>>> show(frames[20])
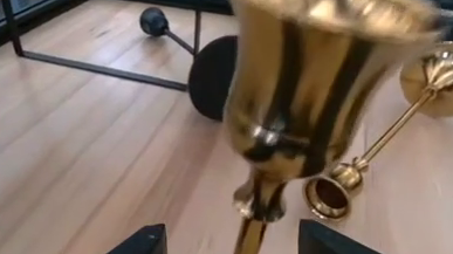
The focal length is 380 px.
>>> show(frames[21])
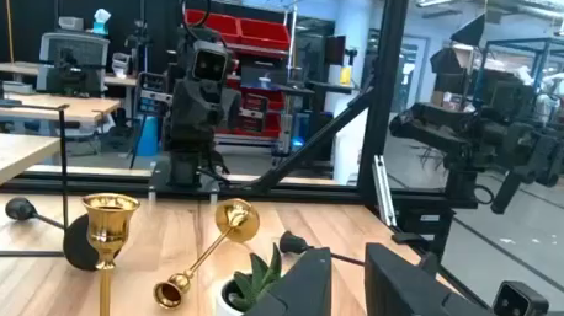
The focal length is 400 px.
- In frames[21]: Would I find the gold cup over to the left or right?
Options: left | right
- left
